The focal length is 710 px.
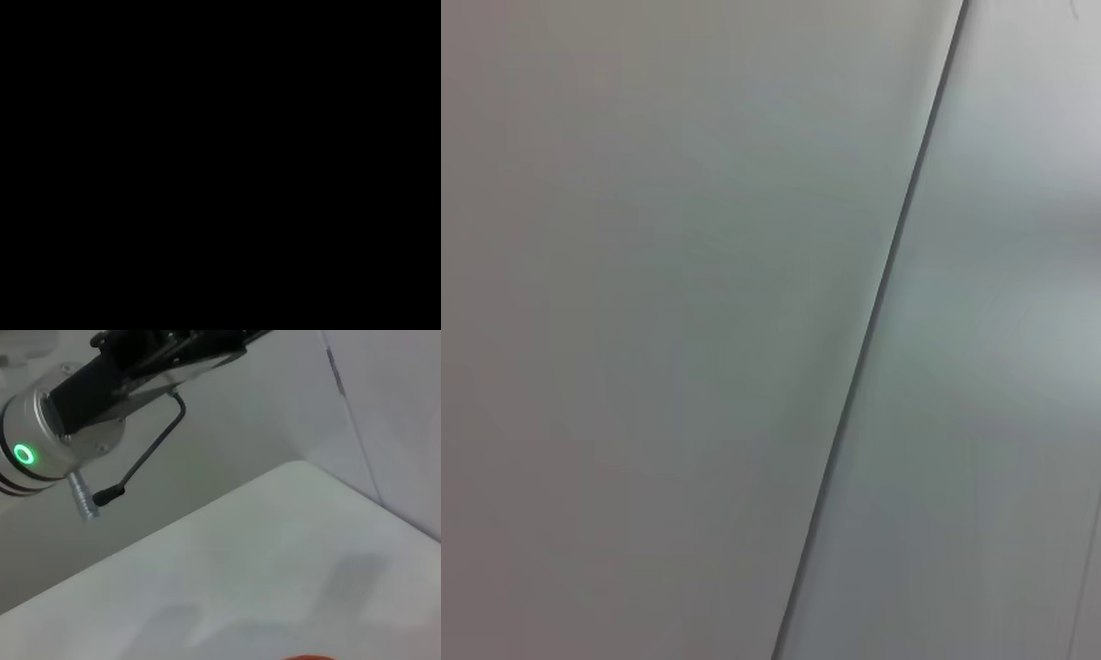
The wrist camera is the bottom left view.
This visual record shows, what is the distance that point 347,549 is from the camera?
2.050ft

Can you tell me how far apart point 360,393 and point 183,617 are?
246 mm

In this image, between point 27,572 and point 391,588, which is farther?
point 27,572

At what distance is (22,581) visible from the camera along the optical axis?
1044 millimetres

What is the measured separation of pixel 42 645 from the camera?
2.222 feet

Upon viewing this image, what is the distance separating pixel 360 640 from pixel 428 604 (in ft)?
0.190

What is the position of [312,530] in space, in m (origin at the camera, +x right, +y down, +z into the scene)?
(0.086, 0.033, 0.669)

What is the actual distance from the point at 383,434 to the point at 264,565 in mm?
162

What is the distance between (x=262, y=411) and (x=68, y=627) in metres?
0.318

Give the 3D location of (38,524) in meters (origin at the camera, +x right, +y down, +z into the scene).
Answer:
(-0.262, 0.043, 1.015)

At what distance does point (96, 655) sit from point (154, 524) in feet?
1.478

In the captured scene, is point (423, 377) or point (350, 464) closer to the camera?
point (423, 377)

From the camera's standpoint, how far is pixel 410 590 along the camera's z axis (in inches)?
21.86

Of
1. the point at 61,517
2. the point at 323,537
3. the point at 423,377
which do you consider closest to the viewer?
the point at 423,377

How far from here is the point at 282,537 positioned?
2.228ft

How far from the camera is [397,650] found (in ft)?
1.672

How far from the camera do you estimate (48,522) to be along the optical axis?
1020 mm

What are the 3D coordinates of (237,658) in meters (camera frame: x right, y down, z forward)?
(0.013, 0.128, 0.559)

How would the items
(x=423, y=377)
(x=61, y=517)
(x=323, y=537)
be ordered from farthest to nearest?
(x=61, y=517) > (x=323, y=537) > (x=423, y=377)

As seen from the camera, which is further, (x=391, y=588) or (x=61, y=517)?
(x=61, y=517)

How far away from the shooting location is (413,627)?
20.59 inches

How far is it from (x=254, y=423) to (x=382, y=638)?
0.379 metres

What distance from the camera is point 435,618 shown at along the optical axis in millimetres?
523
